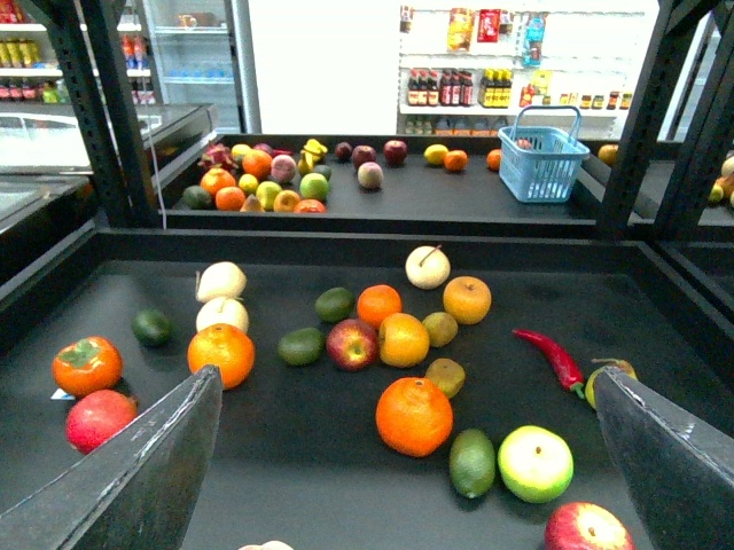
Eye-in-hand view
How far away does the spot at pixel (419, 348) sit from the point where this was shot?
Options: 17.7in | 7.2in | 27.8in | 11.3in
27.8in
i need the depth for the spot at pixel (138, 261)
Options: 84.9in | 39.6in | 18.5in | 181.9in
39.6in
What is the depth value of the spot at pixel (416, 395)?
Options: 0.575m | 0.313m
0.575m
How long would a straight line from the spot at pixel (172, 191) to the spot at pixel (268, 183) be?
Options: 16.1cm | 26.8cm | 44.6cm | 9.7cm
26.8cm
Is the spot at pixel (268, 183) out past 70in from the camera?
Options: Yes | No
No
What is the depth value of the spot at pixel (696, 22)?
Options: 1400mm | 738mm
738mm
